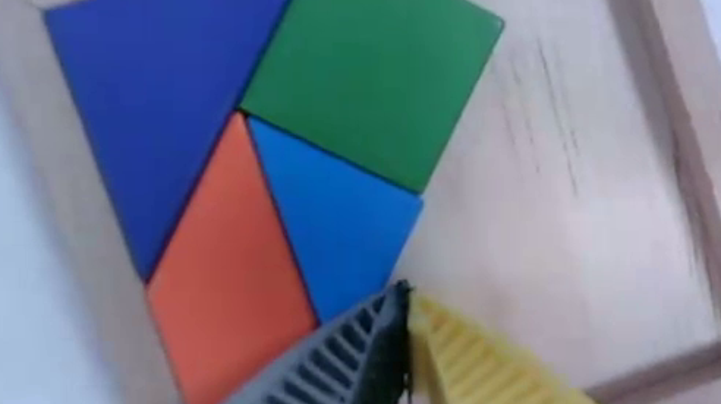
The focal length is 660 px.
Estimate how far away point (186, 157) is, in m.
0.114
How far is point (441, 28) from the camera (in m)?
0.118
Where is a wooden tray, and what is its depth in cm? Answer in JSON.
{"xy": [597, 224], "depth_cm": 13.1}
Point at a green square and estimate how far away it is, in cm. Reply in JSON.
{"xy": [375, 57], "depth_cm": 11.7}
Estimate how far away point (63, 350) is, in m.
0.121
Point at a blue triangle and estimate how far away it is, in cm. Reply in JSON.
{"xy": [160, 53], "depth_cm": 11.3}
